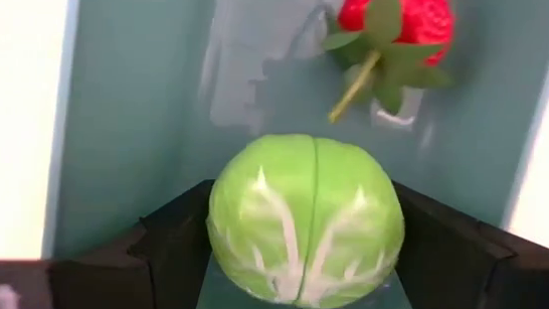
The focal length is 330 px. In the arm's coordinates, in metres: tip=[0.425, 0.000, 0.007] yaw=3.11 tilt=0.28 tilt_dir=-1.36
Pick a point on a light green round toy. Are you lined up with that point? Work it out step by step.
Light green round toy: pixel (305, 217)
Spot straight below the gripper: (295, 192)
Gap right in the picture ≈ 0.001 m
Gap up in the picture ≈ 0.003 m
Picture right, in the arm's axes = (cos(yaw), sin(yaw)) = (cos(3.11), sin(3.11)) = (-1.000, 0.032)
Picture up, in the arm's axes = (-sin(yaw), cos(yaw)) = (-0.032, -1.000)
Move = gap right × picture right + gap up × picture up = 0.001 × (-1.000, 0.032) + 0.003 × (-0.032, -1.000) = (-0.001, -0.003) m
New position = tip + move = (0.425, 0.000) + (-0.001, -0.003) = (0.424, -0.003) m
Distance to move = √((-0.001)² + (-0.003)²) = 0.003 m
Lined up (within 0.02 m)? 0.003 < 0.02, so yes
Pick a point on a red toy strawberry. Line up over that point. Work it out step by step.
Red toy strawberry: pixel (398, 15)
Spot straight below the gripper: (295, 192)
Gap right in the picture ≈ 0.030 m
Gap up in the picture ≈ 0.056 m
Picture right, in the arm's axes = (cos(yaw), sin(yaw)) = (cos(3.11), sin(3.11)) = (-1.000, 0.032)
Picture up, in the arm's axes = (-sin(yaw), cos(yaw)) = (-0.032, -1.000)
Move = gap right × picture right + gap up × picture up = 0.030 × (-1.000, 0.032) + 0.056 × (-0.032, -1.000) = (-0.032, -0.055) m
New position = tip + move = (0.425, 0.000) + (-0.032, -0.055) = (0.393, -0.055) m
Distance to move = √((-0.032)² + (-0.055)²) = 0.064 m
Lined up already (within 0.02 m)? 0.064 ≥ 0.02, so no
